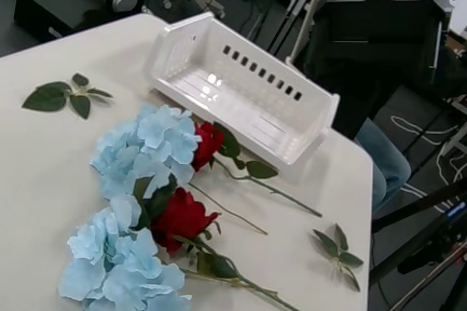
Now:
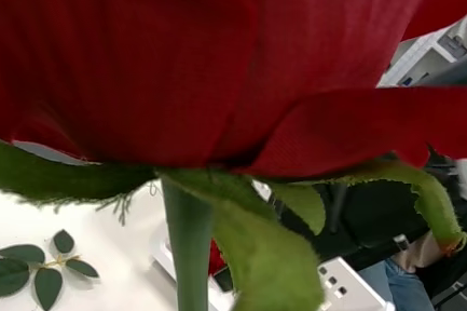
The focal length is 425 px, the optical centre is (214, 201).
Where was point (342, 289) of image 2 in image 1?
[298, 95]
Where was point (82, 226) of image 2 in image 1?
[92, 70]
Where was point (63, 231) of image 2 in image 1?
[77, 74]
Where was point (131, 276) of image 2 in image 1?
[136, 100]
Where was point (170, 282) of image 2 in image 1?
[166, 102]
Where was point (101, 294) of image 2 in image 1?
[119, 109]
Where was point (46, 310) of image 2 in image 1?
[86, 118]
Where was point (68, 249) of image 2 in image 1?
[85, 84]
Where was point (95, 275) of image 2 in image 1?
[111, 97]
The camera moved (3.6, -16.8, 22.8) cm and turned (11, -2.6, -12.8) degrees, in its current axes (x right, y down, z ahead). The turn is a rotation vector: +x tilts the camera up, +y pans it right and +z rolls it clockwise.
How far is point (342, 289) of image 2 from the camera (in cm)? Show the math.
Same point in image 1: (298, 95)
Lens distortion: small
Corrected for the turn = (298, 95) rotated by (-11, 2.6, 12.8) degrees = (328, 200)
Shift in y = 200 - 289 = -89 px
Pixels from centre = 200 - 201 = -1 px
Depth = (focal length × move down - pixels from centre × move ahead) / shift = (425 × (-16.8) - (-1) × 22.8) / (-89) = (-7140 - (-22.8)) / (-89) = -7117.2 / (-89) = 80.0 cm
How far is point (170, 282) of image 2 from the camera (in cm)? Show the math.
Same point in image 1: (166, 102)
Lens distortion: small
Corrected for the turn = (166, 102) rotated by (-11, 2.6, 12.8) degrees = (200, 179)
Shift in y = 179 - 282 = -103 px
Pixels from centre = 179 - 201 = -22 px
Depth = (focal length × move down - pixels from centre × move ahead) / shift = (425 × (-16.8) - (-22) × 22.8) / (-103) = (-7140 - (-501.6)) / (-103) = -6638.4 / (-103) = 64.5 cm
